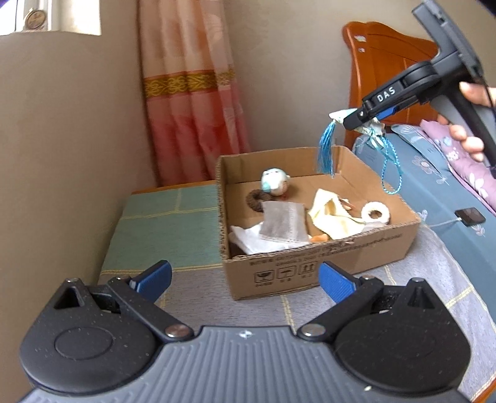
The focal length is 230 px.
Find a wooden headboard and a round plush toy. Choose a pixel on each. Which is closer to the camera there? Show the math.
Wooden headboard: at (383, 52), depth ~ 83.6 cm
Round plush toy: at (274, 178), depth ~ 37.2 cm
Depths: 37.2 < 83.6
Answer: round plush toy
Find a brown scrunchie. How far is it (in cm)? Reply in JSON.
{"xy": [255, 196], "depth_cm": 38.5}
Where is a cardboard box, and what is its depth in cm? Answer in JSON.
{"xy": [259, 274], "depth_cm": 23.1}
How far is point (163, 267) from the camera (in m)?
0.12
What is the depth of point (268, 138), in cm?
118.5
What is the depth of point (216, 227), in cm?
36.4
